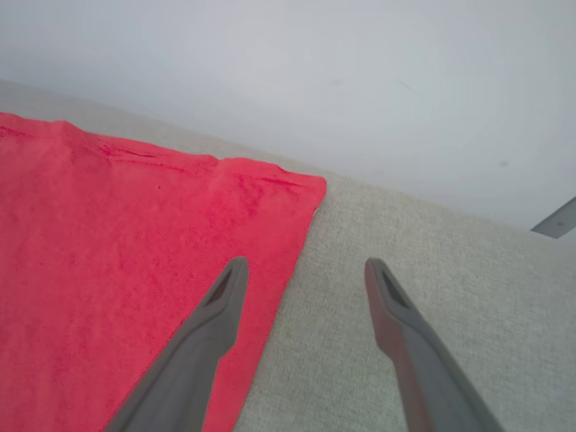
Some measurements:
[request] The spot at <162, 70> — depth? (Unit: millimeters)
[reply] 409 mm
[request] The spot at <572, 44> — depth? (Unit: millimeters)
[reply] 223 mm
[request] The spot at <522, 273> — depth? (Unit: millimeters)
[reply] 231 mm
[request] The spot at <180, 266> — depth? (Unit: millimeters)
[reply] 217 mm
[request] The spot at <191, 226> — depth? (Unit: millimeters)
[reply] 238 mm
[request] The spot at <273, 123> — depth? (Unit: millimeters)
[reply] 414 mm
